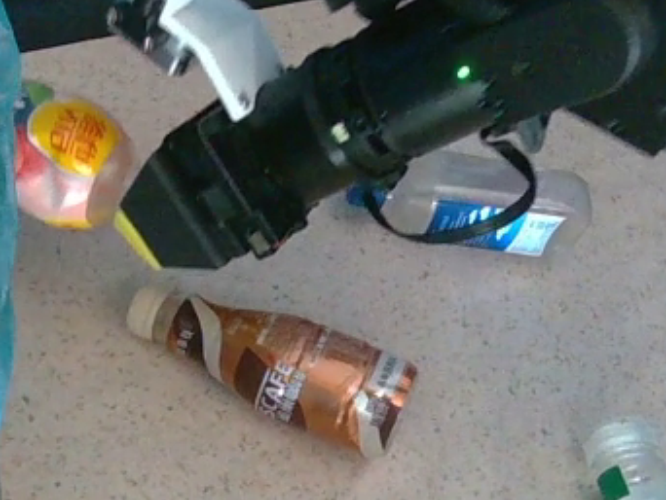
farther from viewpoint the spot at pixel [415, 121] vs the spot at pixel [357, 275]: The spot at pixel [357, 275]
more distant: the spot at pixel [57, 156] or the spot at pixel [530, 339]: The spot at pixel [530, 339]
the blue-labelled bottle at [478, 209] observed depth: 51.2 centimetres
